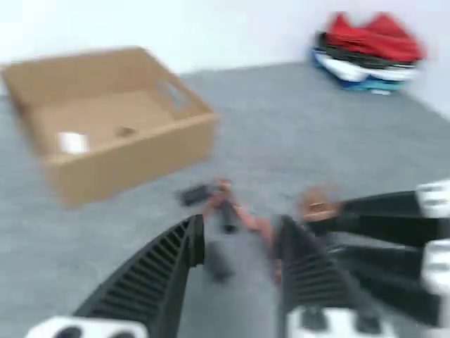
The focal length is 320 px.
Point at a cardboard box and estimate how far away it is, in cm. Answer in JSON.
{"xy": [111, 122], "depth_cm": 43.0}
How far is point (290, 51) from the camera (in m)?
0.690
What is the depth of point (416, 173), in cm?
47.8
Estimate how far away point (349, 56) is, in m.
0.645
